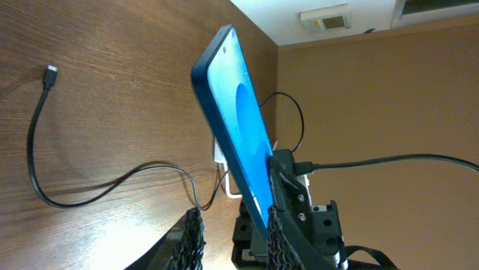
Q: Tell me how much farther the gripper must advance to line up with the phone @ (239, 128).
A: 48 millimeters
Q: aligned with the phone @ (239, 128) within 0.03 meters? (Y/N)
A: Y
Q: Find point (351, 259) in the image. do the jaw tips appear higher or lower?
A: higher
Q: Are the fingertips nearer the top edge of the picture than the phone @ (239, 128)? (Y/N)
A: N
